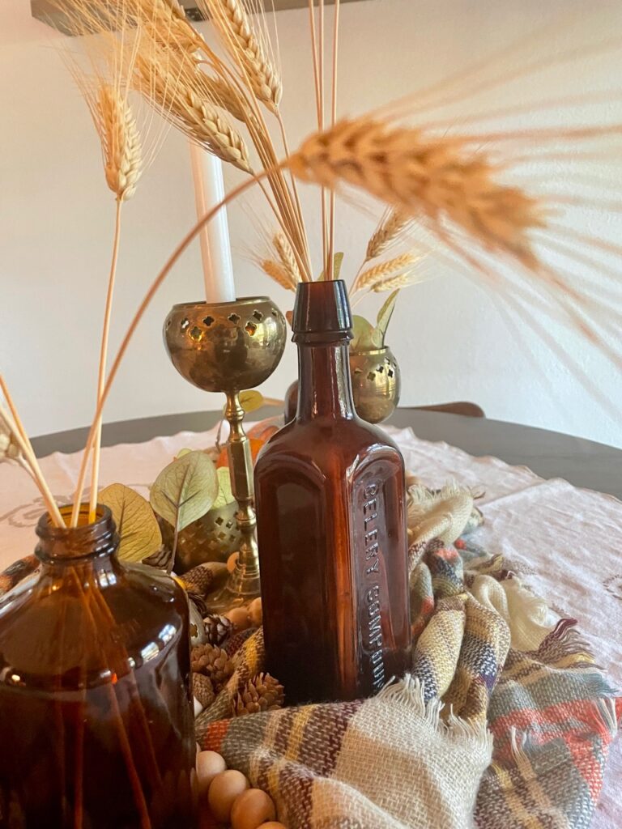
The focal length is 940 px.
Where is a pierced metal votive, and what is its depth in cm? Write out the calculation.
Pixel: (231, 371)
Edges: (223, 304), (245, 602)
Apparent size = sqrt((245 - 223)^2 + (602 - 304)^2) = 299 px
True size ≈ 18.9 cm
Distance = focal length * true size / apparent size = 940 * 18.9 / 299 = 59.4 cm
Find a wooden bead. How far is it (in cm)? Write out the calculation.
Pixel: (226, 793)
Edges: (215, 818), (235, 769)
Apparent size = sqrt((235 - 215)^2 + (818 - 769)^2) = 53 px
True size ≈ 2.6 cm
Distance = focal length * true size / apparent size = 940 * 2.6 / 53 = 46.1 cm
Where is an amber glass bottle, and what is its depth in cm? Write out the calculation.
Pixel: (331, 525)
Edges: (321, 283), (338, 698)
Apparent size = sqrt((338 - 321)^2 + (698 - 283)^2) = 415 px
True size ≈ 22.5 cm
Distance = focal length * true size / apparent size = 940 * 22.5 / 415 = 51.0 cm
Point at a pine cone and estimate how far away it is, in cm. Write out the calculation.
Pixel: (211, 664)
Edges: (196, 648), (227, 680)
Apparent size = sqrt((227 - 196)^2 + (680 - 648)^2) = 45 px
True size ≈ 2.6 cm
Distance = focal length * true size / apparent size = 940 * 2.6 / 45 = 54.3 cm
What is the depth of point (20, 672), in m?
0.401
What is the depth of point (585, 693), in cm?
53.3
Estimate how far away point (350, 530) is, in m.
0.498
